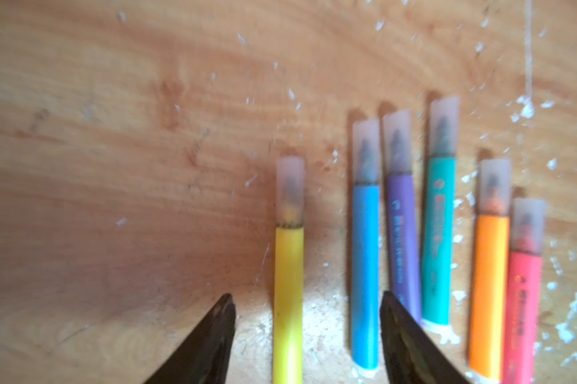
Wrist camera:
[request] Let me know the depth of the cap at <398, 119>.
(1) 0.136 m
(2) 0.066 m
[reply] 1
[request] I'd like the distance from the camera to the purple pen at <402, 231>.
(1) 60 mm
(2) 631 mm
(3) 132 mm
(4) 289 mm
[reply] 3
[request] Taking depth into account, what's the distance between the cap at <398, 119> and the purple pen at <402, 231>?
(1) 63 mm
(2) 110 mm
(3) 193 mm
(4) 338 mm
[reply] 1
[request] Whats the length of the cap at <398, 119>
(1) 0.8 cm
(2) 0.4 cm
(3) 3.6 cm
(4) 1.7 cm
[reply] 3
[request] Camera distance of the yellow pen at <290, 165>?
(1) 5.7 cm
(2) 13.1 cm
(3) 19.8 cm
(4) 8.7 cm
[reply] 2
